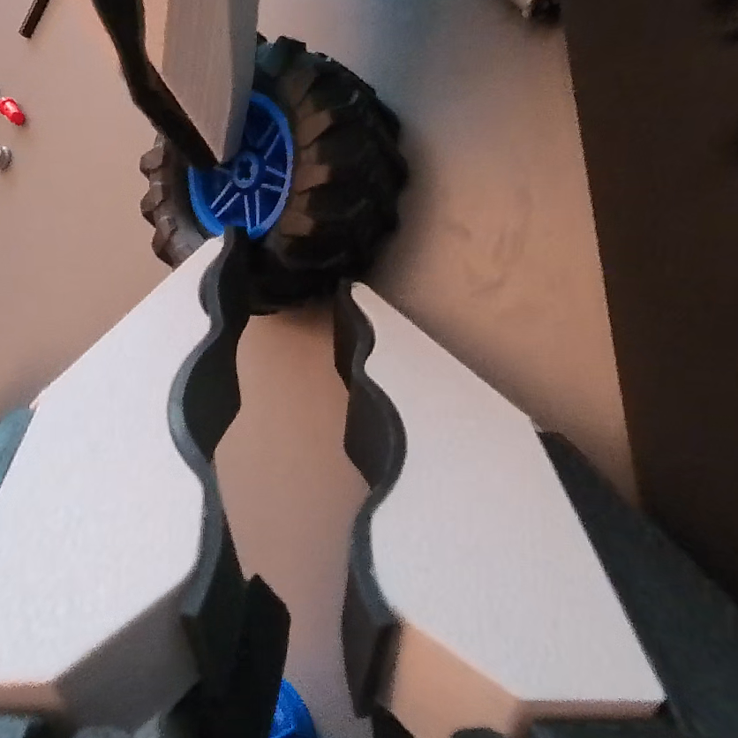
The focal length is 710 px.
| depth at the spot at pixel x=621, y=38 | 11.0 centimeters |
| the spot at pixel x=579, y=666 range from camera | 6.8 centimeters |
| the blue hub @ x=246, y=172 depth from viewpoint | 14.6 centimeters |
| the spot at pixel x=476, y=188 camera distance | 14.0 centimeters |
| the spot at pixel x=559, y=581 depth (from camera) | 7.7 centimeters |
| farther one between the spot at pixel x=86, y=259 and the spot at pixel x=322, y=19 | the spot at pixel x=86, y=259 |
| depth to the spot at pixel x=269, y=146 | 14.3 centimeters |
